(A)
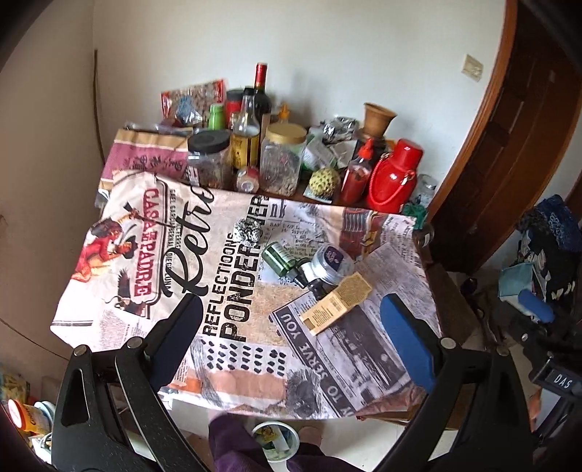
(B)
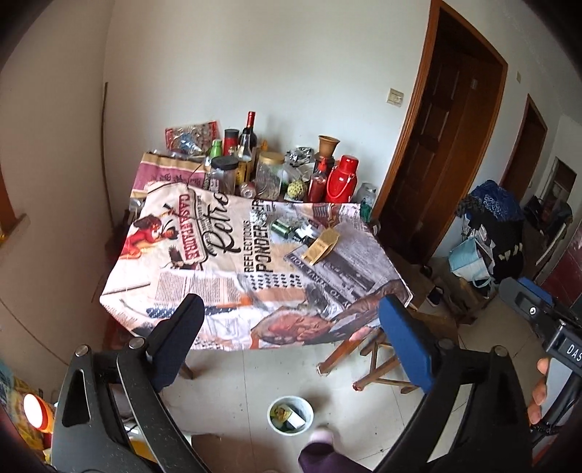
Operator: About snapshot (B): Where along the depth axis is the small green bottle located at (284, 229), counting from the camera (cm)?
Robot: 62.0 centimeters
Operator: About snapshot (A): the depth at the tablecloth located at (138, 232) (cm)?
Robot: 40.0 centimeters
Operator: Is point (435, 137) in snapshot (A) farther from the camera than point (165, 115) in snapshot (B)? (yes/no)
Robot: no
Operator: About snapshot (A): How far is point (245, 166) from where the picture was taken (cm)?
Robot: 54.9 centimeters
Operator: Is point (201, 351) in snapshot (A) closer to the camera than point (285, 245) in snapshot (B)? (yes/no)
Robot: yes
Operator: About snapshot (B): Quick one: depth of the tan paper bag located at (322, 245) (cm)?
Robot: 58.9 centimeters
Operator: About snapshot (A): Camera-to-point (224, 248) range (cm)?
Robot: 41.2 centimeters
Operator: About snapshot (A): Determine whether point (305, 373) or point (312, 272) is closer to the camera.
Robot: point (305, 373)
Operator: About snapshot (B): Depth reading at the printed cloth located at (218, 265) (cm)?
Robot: 51.5 centimeters
